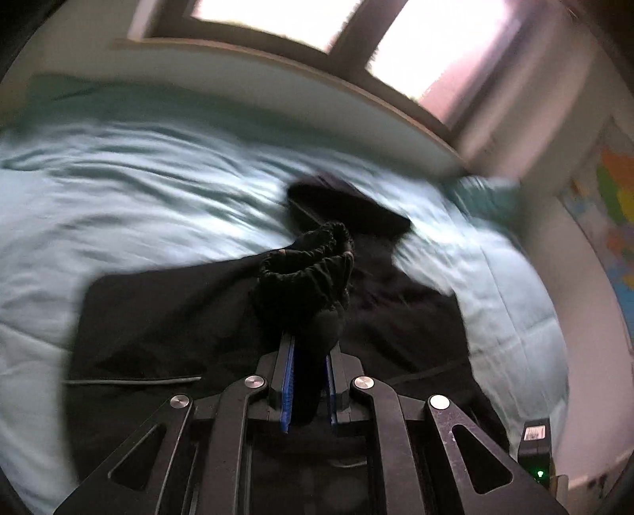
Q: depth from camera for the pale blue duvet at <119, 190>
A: 29.1 centimetres
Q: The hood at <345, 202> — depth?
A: 43.8 centimetres
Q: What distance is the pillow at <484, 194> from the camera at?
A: 70.7 centimetres
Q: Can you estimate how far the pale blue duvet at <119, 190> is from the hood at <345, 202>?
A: 40.2 centimetres
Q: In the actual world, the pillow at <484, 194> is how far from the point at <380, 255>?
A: 62.9 centimetres
